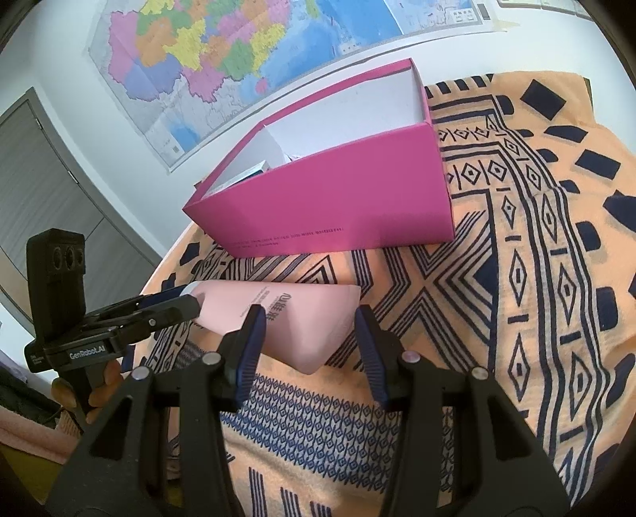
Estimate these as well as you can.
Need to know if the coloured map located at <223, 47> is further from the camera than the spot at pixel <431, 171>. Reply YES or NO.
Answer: YES
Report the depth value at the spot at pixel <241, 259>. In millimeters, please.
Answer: ~334 mm
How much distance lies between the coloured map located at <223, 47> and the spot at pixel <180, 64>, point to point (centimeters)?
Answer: ~13.6 cm
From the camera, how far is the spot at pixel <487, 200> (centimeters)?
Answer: ~17.7 cm
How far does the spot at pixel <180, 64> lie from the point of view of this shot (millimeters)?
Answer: ~379 mm
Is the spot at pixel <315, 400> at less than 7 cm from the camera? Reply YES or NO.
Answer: NO
